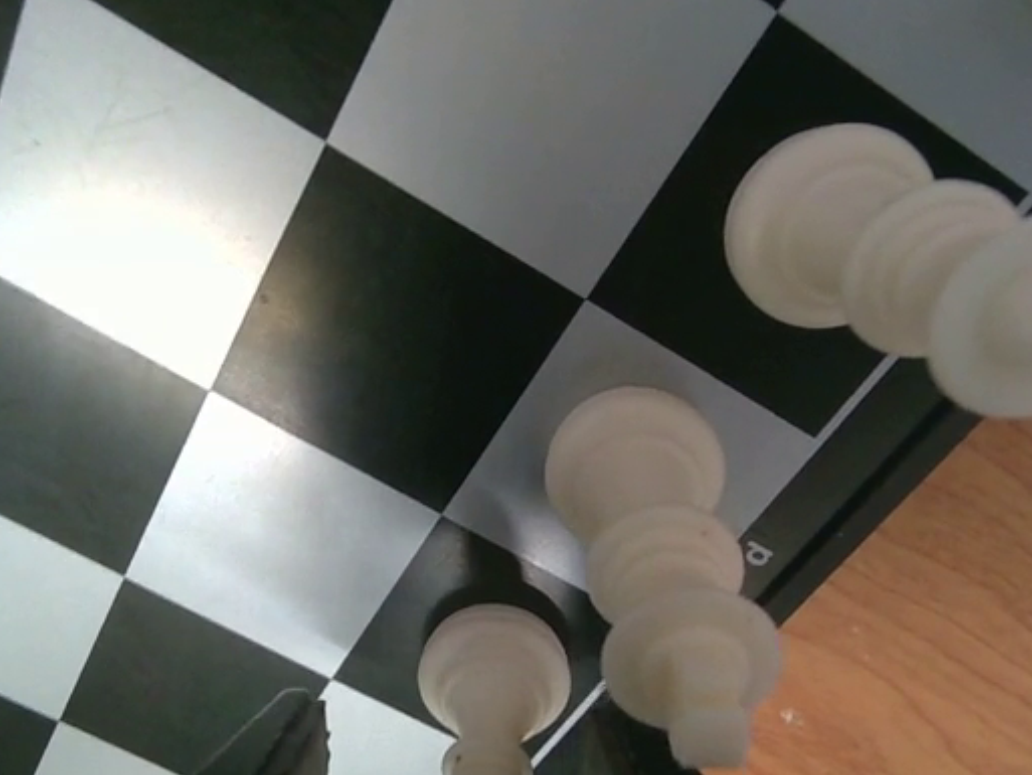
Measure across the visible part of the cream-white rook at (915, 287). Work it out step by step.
True span ≈ 1.3 cm
Edges: (890, 353), (959, 179)
Span in pixels = sqrt((959 - 890)^2 + (353 - 179)^2) = 187 px
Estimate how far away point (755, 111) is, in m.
0.076
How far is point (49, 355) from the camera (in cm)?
9.2
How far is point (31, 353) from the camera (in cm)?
9.2
